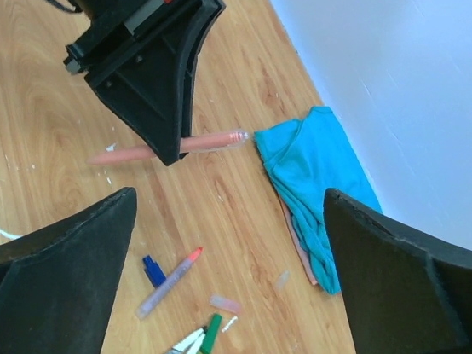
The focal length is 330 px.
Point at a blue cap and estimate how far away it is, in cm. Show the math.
Position in the image: (153, 271)
Edges: (145, 257), (161, 284)
Size in pixels = √((161 − 145)² + (284 − 257)²) = 31 px
True size ≈ 3.3 cm
Distance = focal length × true size / size in pixels = 330 × 3.3 / 31 = 35.1 cm
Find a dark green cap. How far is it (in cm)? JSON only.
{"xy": [209, 342], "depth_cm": 35.7}
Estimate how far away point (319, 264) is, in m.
0.476
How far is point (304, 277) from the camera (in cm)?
48.3
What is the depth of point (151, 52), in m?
0.217
